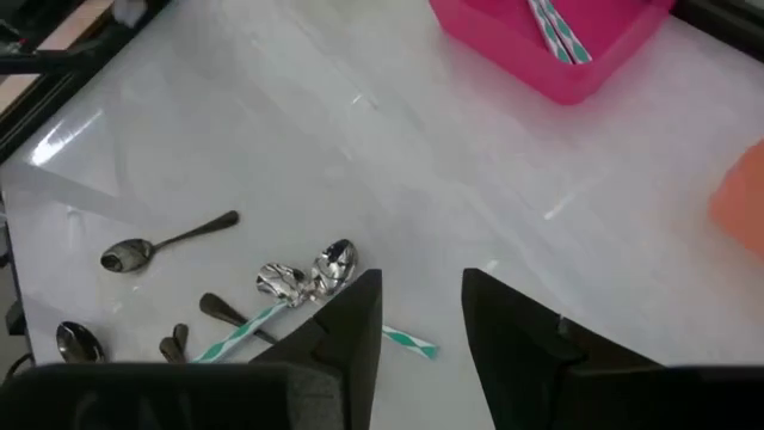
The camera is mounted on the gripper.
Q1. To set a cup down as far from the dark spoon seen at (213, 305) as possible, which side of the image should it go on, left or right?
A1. right

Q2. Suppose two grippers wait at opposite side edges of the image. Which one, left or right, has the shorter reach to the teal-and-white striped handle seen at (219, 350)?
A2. left

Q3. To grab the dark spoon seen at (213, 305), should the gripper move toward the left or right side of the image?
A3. left

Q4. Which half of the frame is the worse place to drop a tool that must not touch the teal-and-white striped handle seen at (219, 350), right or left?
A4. left

